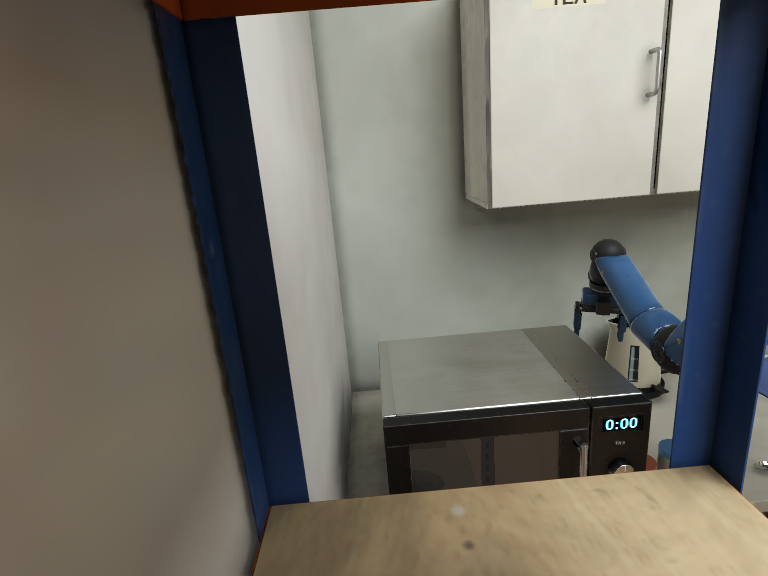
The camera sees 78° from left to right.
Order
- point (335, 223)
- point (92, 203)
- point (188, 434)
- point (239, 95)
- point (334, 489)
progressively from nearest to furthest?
1. point (92, 203)
2. point (188, 434)
3. point (239, 95)
4. point (334, 489)
5. point (335, 223)

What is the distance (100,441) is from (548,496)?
1.136 feet

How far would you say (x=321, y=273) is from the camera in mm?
1010

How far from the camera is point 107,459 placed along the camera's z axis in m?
0.196

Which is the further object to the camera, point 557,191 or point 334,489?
point 557,191

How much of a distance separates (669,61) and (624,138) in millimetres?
182

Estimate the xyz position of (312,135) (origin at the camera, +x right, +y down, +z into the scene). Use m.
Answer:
(-0.163, -0.348, 1.071)

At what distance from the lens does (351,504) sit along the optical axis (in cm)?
40.7

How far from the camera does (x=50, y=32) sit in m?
0.183

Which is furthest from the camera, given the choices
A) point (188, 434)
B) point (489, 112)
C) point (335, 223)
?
point (335, 223)

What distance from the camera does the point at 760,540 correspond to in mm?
339

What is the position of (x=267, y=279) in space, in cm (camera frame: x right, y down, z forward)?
(-8.9, -0.6, 35.8)

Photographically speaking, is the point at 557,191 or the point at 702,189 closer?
the point at 702,189

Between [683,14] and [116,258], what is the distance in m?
1.263

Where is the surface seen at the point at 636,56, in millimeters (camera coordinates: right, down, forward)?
(561, -515, 1045)

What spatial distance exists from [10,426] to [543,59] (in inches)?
45.20

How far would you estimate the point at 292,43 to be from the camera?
87.2cm

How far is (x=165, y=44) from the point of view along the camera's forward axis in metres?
0.279

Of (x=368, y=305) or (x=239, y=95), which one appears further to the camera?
(x=368, y=305)

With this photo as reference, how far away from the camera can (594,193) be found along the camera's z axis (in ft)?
3.700

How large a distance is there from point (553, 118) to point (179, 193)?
0.993 meters

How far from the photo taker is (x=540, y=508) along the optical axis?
1.263 feet

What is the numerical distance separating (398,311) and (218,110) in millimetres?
1190
